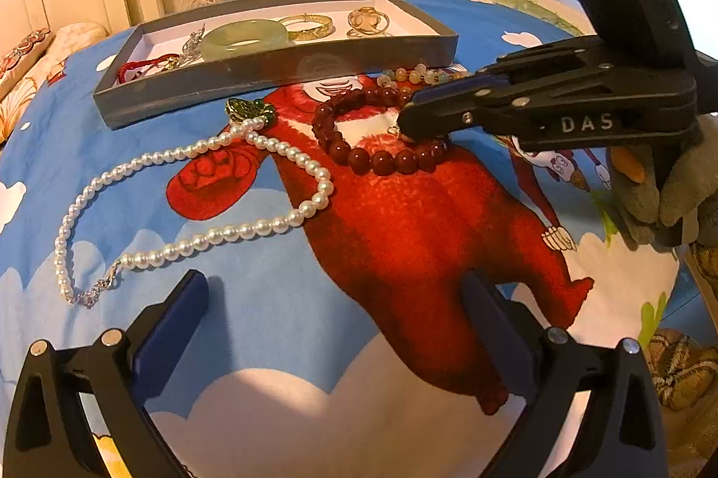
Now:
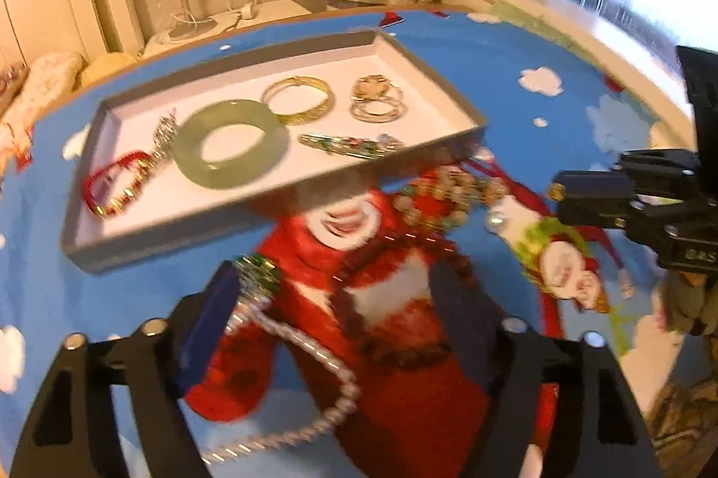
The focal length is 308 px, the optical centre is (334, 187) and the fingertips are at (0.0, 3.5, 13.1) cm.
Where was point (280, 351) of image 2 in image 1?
[266, 163]
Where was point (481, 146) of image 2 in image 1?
[456, 63]
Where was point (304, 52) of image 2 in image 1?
[314, 1]
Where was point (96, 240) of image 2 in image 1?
[130, 85]
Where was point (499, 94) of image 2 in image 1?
[482, 40]
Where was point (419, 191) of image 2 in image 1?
[398, 75]
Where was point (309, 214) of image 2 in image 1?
[306, 83]
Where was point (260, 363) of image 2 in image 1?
[245, 172]
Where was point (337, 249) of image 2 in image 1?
[325, 102]
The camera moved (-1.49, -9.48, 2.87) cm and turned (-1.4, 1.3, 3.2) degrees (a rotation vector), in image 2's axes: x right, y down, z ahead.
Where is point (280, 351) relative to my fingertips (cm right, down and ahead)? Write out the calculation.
In image 1: (266, 163)
Lens distortion: too large to triangulate
Depth by eye ≈ 13.1 cm
Right of the camera ≈ -2.6 cm
Down from the camera ≈ 7.9 cm
Offset = (right, down, depth) − fingertips = (-2.6, 7.9, 13.1) − (0.0, 3.5, 13.1) = (-2.6, 4.4, 0.0) cm
Is that point where the fingertips would close? no
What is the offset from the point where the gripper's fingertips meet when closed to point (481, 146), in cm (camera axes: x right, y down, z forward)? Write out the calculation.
In image 1: (456, 63)
Lens distortion: too large to triangulate
Depth by eye ≈ 22.3 cm
Right of the camera ≈ 11.6 cm
Down from the camera ≈ -3.2 cm
Offset = (right, down, depth) − fingertips = (11.6, -3.2, 22.3) − (0.0, 3.5, 13.1) = (11.6, -6.7, 9.2) cm
Is that point where the fingertips would close? no
